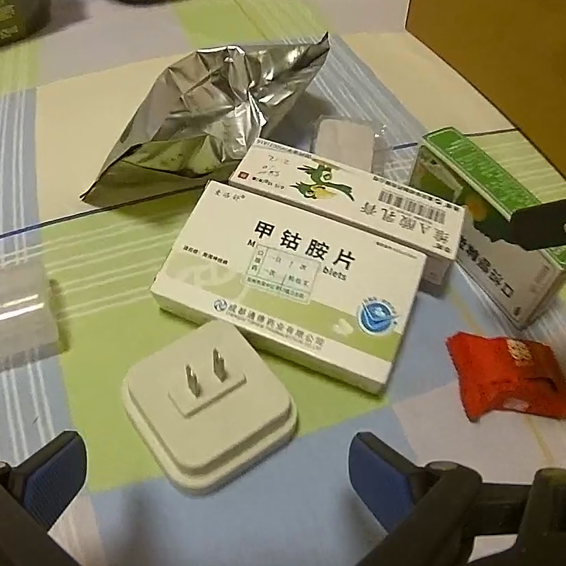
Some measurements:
Scanning the image from right to left, is the red packet seen at <509, 376> passed before the white plug adapter?
A) yes
B) no
A)
Does nudging the red packet seen at <509, 376> on its left side, as the camera sees it, move it farther or closer, relative to the white plug adapter?
A) closer
B) farther
B)
